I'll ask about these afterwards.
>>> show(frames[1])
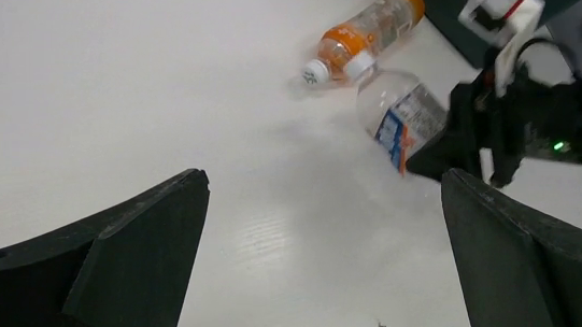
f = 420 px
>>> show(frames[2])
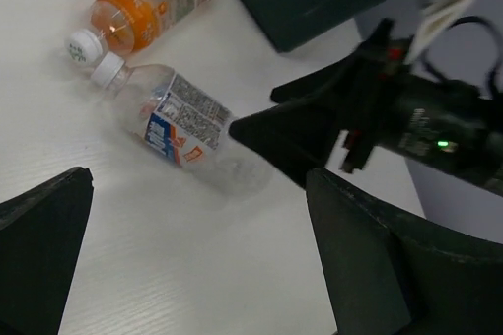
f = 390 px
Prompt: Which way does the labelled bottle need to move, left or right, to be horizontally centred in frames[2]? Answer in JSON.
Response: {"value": "right"}

